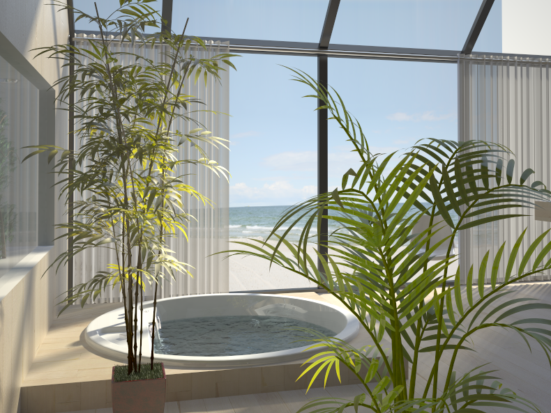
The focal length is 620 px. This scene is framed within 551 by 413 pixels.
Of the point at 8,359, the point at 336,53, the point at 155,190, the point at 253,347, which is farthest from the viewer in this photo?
the point at 336,53

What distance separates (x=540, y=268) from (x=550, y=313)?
1.24 m

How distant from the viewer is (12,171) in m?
2.73

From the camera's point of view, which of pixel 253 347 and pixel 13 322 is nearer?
pixel 13 322

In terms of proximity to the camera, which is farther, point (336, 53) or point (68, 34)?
point (336, 53)

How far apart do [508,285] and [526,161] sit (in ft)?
3.78

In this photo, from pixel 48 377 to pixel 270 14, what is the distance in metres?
13.8

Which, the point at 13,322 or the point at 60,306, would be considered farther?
the point at 60,306

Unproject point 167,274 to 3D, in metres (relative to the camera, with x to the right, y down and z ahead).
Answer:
(-0.86, 0.53, 4.96)

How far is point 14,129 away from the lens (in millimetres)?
2762

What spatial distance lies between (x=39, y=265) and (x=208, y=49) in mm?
2389

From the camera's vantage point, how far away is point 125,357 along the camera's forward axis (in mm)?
3118

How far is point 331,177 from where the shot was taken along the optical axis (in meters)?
15.8

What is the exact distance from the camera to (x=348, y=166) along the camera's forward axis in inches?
621

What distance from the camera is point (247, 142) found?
1551 cm

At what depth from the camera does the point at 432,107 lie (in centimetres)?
1560

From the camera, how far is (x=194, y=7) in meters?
15.0

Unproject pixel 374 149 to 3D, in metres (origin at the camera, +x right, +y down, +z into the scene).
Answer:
(2.56, -1.47, 15.74)

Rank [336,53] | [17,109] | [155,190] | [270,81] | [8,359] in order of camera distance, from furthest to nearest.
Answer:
[270,81], [336,53], [17,109], [8,359], [155,190]

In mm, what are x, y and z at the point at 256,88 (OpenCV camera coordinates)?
(-486, -3000, 15462)

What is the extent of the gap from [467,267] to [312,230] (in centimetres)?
1029

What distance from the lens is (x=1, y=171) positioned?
249 centimetres

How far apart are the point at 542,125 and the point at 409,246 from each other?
16.3 ft
